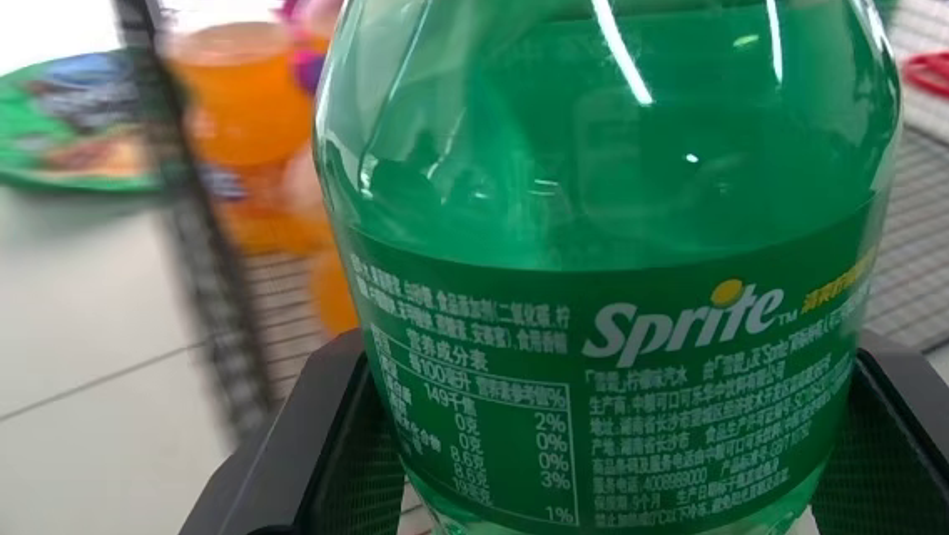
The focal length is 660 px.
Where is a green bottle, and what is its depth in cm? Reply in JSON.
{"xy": [622, 435], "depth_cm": 5.8}
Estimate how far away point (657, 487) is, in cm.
6.1
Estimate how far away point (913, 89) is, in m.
0.564
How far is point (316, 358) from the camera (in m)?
0.078
